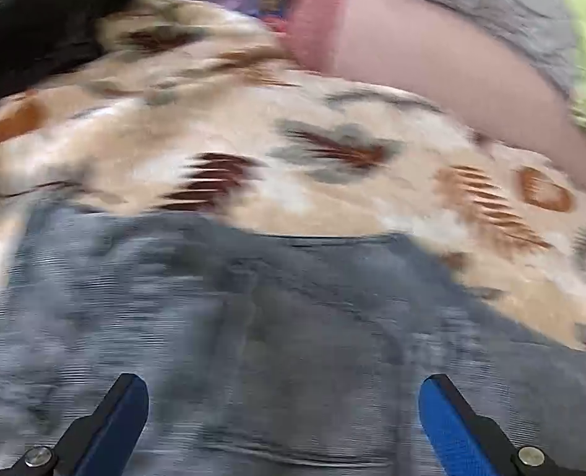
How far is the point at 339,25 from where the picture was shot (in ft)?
1.816

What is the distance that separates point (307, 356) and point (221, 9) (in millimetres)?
577

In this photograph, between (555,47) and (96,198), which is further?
(555,47)

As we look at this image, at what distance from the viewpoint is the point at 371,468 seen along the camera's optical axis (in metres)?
0.161

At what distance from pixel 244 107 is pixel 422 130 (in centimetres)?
22.9

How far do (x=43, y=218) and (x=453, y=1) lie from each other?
639mm

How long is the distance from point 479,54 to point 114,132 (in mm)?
564

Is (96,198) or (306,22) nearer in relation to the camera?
(96,198)

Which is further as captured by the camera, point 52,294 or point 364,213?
point 364,213

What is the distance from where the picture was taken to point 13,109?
11.32 inches

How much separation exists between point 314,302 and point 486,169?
1.116ft

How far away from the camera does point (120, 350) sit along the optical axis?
0.550 feet

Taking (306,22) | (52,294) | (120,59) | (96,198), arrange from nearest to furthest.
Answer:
1. (52,294)
2. (96,198)
3. (120,59)
4. (306,22)

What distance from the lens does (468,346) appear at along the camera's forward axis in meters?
0.237

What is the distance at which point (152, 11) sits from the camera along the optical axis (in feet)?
1.757

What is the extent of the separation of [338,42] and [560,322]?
1.696ft

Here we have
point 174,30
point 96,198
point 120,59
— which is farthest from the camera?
point 174,30

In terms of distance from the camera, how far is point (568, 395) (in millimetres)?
222

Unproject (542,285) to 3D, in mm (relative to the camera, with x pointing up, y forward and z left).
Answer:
(-39, 310, -243)

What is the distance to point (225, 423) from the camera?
152mm

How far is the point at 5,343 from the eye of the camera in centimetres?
15.6

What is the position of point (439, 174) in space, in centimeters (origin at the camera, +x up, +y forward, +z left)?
(7.2, 39.6, -16.2)

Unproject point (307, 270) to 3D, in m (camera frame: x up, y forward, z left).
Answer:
(-0.020, 0.231, -0.009)
